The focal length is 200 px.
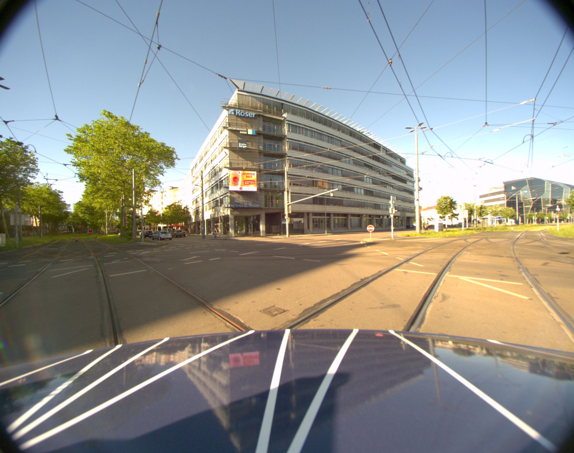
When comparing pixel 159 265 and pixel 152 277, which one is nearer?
pixel 152 277

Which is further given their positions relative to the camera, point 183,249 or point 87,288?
point 183,249

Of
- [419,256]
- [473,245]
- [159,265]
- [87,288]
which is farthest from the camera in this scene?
[473,245]

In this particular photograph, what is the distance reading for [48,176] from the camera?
1464 cm

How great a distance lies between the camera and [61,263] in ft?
34.8

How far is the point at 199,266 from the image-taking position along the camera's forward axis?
906 centimetres

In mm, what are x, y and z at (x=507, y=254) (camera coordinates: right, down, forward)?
(11950, 1408, 10999)

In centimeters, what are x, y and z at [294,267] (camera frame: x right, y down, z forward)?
(25, 161, 844)

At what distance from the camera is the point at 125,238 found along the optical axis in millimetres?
29146

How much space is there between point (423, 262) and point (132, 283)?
11.5 metres

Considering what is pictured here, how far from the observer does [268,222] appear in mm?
41722

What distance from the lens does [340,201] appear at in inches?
1706

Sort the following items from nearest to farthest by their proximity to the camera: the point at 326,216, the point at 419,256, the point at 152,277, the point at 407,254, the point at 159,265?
the point at 152,277
the point at 159,265
the point at 419,256
the point at 407,254
the point at 326,216

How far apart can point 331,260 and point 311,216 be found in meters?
29.7

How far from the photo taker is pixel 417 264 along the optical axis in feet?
28.7

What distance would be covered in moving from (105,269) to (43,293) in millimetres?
3568

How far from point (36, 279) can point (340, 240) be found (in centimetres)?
2036

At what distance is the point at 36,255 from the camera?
14.6 meters

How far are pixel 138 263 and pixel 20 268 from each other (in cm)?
525

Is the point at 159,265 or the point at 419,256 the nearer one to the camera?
the point at 159,265

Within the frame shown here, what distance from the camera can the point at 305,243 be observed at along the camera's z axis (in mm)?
19028

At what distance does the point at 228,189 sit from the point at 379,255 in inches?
1054

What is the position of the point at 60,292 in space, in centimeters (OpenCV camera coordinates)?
(-647, 180, 573)
